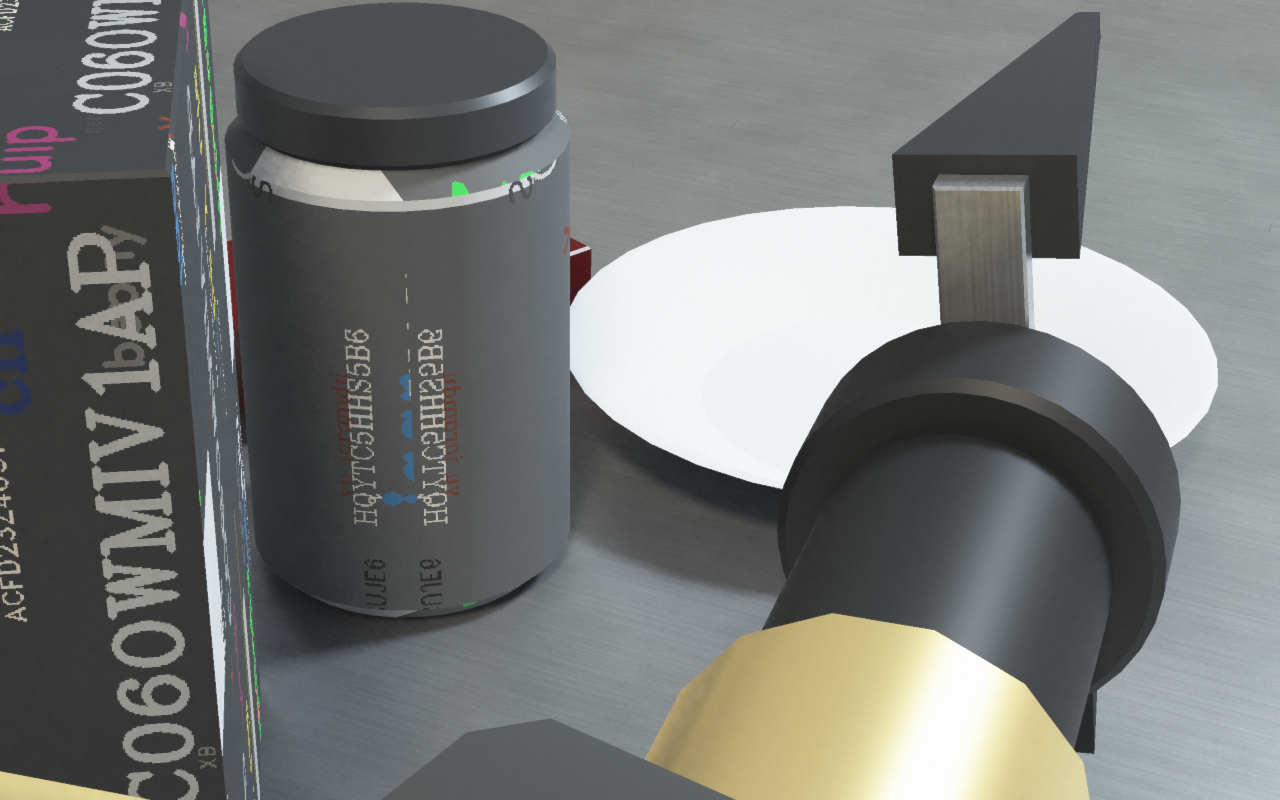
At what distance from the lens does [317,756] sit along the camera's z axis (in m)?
0.519

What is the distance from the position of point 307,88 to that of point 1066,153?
0.695ft

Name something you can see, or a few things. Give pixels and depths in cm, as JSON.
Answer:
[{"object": "jar", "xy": [403, 303], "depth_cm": 52.1}]

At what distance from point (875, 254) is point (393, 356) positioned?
0.238 metres

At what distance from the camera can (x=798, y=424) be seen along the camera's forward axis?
2.132 ft

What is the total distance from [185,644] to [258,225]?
18.7cm

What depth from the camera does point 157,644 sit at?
0.356 meters

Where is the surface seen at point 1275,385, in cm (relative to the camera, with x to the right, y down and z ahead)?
(18.8, -0.4, 68.4)

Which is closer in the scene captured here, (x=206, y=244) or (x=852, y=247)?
(x=206, y=244)

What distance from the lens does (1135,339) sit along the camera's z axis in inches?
26.48

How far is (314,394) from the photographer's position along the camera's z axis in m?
0.537

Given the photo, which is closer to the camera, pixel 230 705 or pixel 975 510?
pixel 975 510

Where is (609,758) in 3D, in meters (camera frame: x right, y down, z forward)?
(-0.003, 0.040, 0.259)

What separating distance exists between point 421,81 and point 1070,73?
0.545 ft

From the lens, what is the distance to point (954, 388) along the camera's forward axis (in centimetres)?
34.7

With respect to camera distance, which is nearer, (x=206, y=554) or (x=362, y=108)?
(x=206, y=554)

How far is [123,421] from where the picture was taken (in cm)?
33.7

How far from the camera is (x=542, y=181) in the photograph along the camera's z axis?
52.8 centimetres
